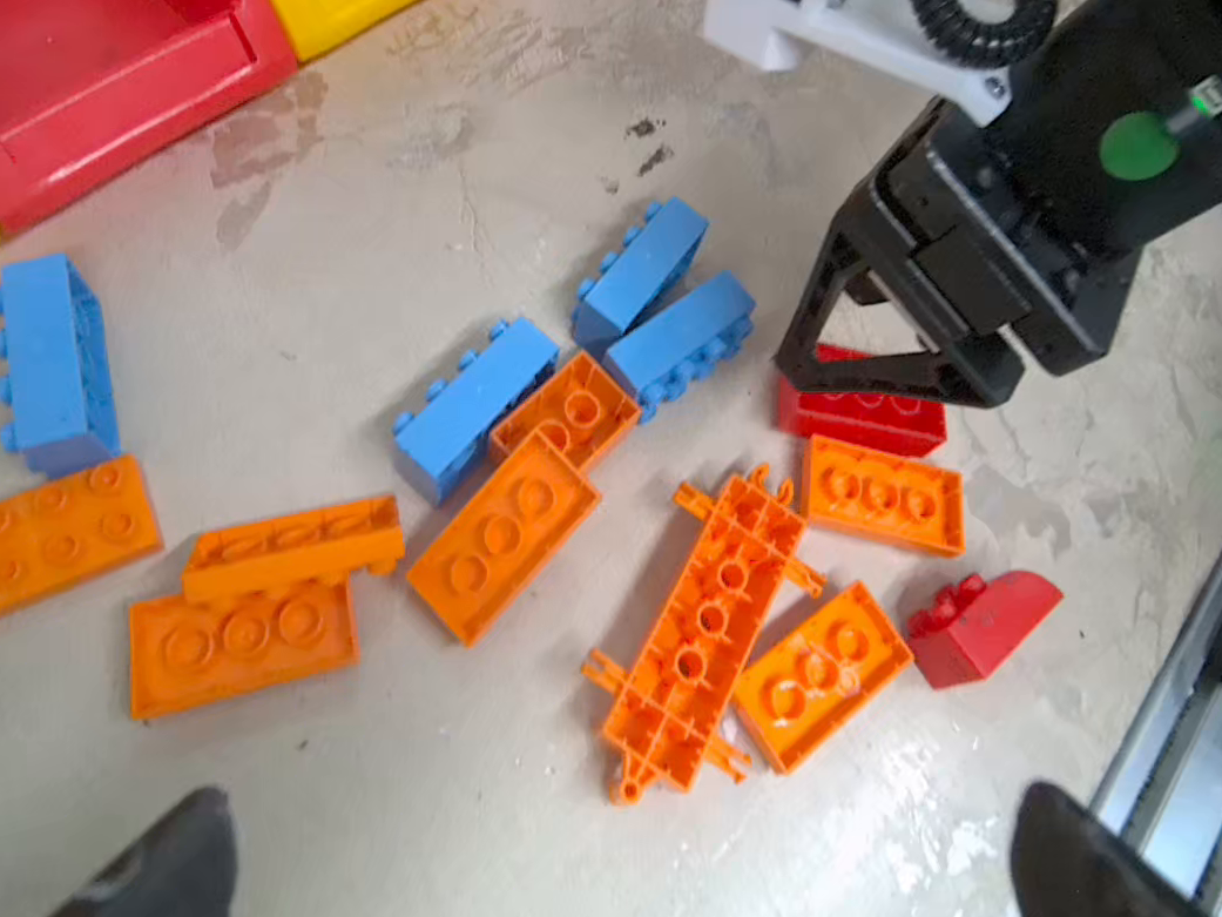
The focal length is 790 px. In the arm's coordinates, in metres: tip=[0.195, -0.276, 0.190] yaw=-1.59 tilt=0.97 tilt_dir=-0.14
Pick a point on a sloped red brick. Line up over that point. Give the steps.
Sloped red brick: pixel (985, 626)
Where the gripper would land: (507, 824)
Offset right in the picture ≈ 0.159 m
Offset up in the picture ≈ 0.055 m
Picture right, in the arm's axes = (cos(yaw), sin(yaw)) = (cos(-1.59), sin(-1.59)) = (-0.019, -1.000)
Picture up, in the arm's axes = (-sin(yaw), cos(yaw)) = (1.000, -0.019)
Move = offset right × picture right + offset up × picture up = 0.159 × (-0.019, -1.000) + 0.055 × (1.000, -0.019) = (0.052, -0.160) m
Goal = tip + move = (0.195, -0.276) + (0.052, -0.160) = (0.247, -0.436) m
Distance to move = √(0.052² + (-0.160)²) = 0.168 m
Lined up already (within 0.02 m)? 0.168 ≥ 0.02, so no
